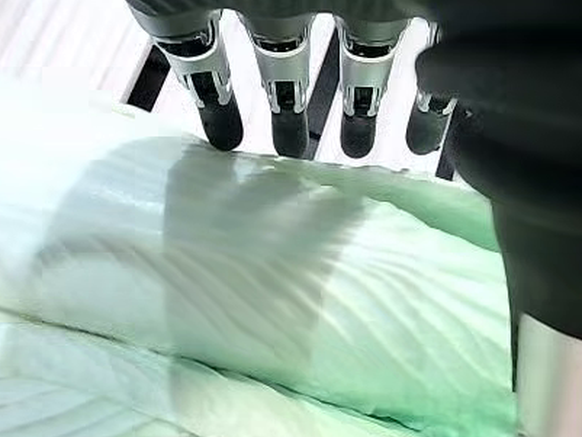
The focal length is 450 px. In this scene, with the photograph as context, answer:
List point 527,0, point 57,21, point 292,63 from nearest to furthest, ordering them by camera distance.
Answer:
point 527,0 < point 292,63 < point 57,21

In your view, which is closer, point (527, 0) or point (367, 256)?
point (527, 0)

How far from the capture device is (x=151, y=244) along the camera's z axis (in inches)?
6.10

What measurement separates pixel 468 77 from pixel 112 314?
13.3cm

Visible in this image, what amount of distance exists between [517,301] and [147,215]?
122 millimetres

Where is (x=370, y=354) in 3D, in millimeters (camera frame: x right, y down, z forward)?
(27, 46, 147)

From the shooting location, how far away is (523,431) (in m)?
0.080

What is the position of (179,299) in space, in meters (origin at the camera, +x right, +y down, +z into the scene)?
(-0.037, 0.027, 0.152)

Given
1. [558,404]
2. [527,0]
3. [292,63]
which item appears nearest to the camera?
[527,0]

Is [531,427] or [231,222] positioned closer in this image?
[531,427]

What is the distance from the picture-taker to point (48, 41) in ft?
0.788

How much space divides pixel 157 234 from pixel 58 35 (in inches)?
5.69

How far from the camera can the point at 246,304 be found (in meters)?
0.151

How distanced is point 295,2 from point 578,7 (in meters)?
0.055

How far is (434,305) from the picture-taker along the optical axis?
0.153 m

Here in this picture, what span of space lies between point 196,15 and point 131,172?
0.264ft

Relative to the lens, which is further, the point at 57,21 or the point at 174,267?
the point at 57,21

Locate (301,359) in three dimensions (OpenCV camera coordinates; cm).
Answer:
(0.3, 4.7, 14.9)

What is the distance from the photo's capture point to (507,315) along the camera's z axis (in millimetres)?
153

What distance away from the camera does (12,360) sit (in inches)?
5.80

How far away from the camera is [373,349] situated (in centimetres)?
14.8

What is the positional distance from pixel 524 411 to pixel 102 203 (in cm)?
14.1

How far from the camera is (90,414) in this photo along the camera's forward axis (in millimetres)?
141
